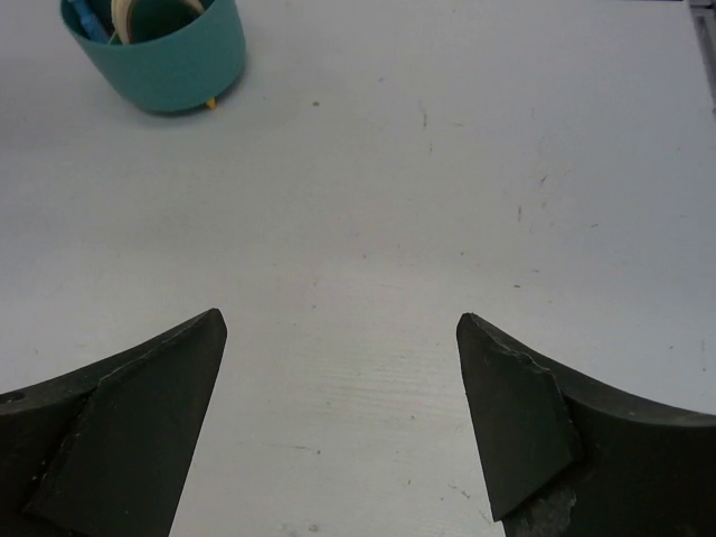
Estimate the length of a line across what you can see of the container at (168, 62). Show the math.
Actual size ≈ 13.7 cm
Edges: (88, 57), (244, 57)
Size in the image = 244 − 88 = 156 px
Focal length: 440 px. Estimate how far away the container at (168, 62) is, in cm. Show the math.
Depth = focal length × actual size ÷ size in the image = 440 × 13.7 ÷ 156 = 38.6 cm
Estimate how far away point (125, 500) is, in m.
0.089
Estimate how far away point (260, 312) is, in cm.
35.8
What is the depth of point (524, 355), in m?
0.104
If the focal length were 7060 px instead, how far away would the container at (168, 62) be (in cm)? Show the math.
Depth = focal length × actual size ÷ size in the image = 7060 × 13.7 ÷ 156 = 620.0 cm
